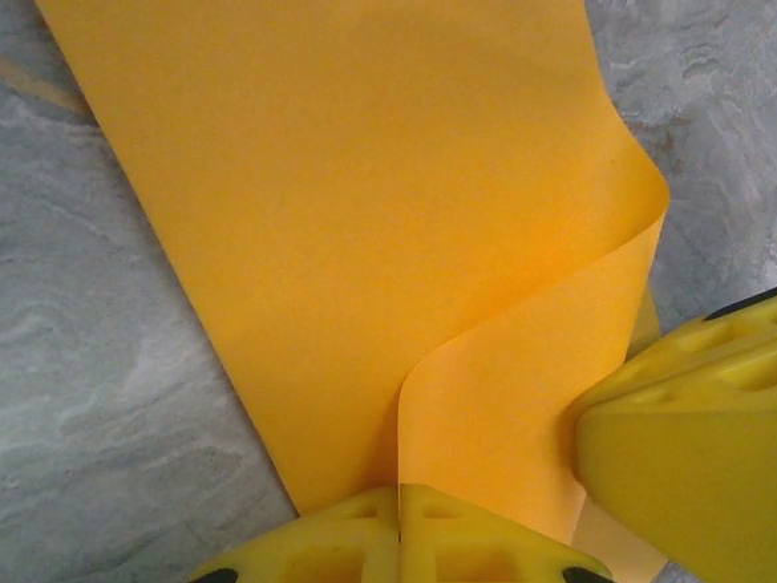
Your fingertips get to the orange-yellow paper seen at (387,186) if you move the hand 0.1 inches left, 2.1 inches up and 0.8 inches forward.
